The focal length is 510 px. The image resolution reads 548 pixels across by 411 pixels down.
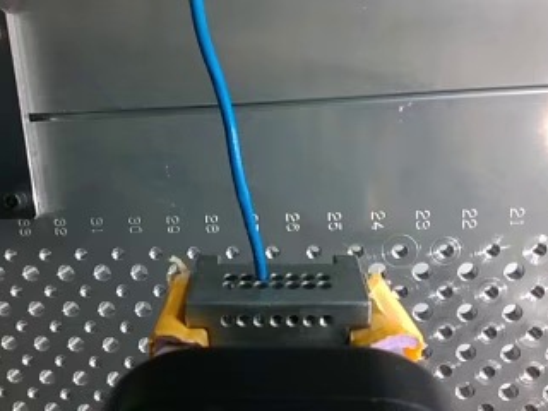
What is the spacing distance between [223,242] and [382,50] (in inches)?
4.52

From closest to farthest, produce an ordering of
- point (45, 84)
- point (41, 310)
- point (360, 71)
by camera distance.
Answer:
point (360, 71) → point (45, 84) → point (41, 310)

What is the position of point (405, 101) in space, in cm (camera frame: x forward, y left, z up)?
(22.9, -5.7, 4.5)

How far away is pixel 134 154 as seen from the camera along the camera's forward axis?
25.1cm

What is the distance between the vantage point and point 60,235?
0.265 metres

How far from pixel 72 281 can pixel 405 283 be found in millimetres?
170

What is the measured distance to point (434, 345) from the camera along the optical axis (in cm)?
24.8

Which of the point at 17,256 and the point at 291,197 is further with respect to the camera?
the point at 17,256

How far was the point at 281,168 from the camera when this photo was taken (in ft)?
0.795

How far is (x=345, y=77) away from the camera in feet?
0.757

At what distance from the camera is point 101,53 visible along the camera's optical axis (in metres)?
0.244

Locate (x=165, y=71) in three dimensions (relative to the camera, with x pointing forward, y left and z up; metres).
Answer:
(0.241, 0.051, 0.062)

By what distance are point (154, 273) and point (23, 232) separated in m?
0.073

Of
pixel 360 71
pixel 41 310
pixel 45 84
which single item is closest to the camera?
pixel 360 71

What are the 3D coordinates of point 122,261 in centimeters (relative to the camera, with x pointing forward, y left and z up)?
(26.3, 7.8, -2.9)

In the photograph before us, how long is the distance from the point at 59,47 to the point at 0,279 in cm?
12.7

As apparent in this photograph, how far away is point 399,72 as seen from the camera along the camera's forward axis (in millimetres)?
227

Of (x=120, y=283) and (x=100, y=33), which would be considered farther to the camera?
(x=120, y=283)

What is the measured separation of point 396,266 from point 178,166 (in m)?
0.114

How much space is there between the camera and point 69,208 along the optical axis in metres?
0.262

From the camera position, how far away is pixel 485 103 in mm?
224

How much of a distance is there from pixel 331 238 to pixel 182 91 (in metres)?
0.099
